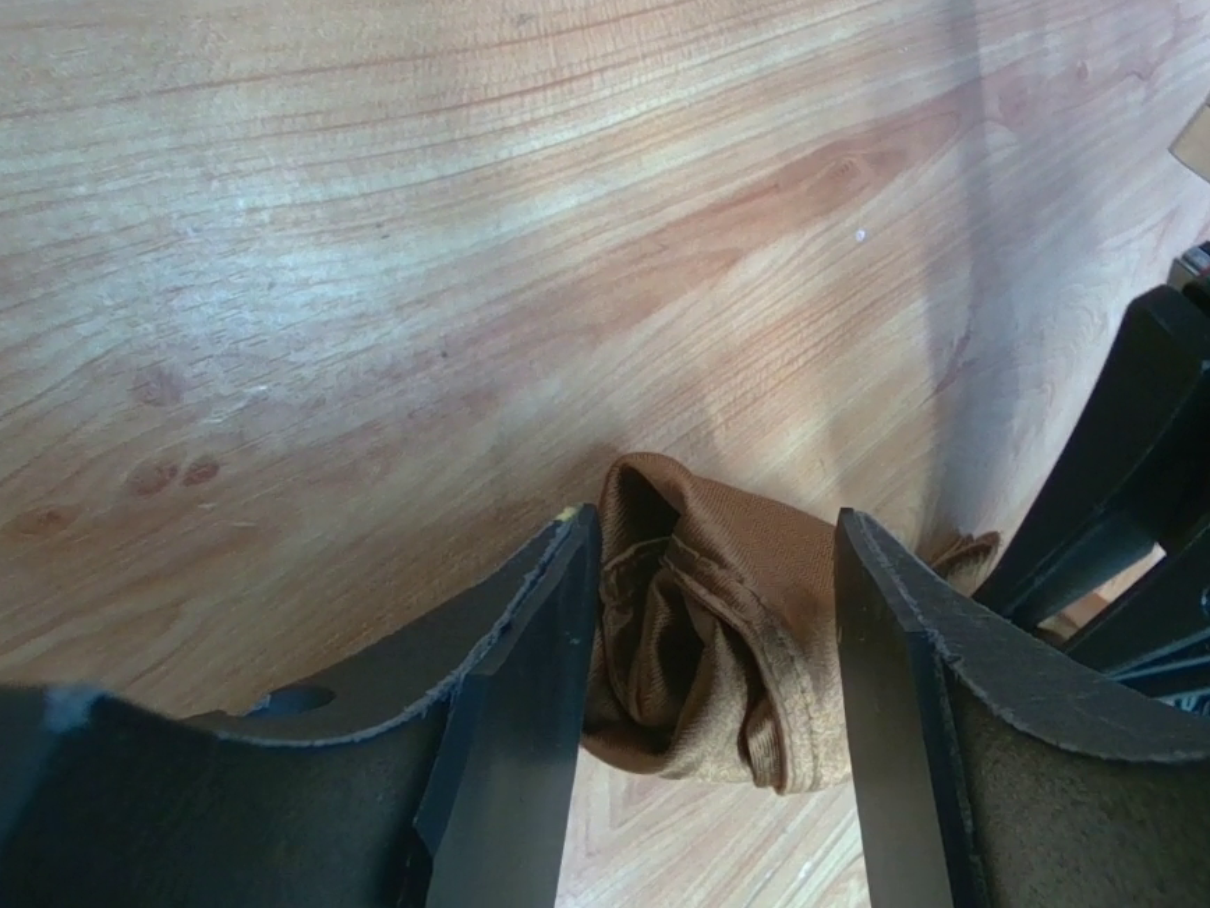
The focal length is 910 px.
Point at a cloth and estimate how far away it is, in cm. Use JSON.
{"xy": [717, 693], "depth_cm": 14.4}
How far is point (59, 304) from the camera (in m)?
0.096
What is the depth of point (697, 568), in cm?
14.9
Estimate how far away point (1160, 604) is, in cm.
19.5
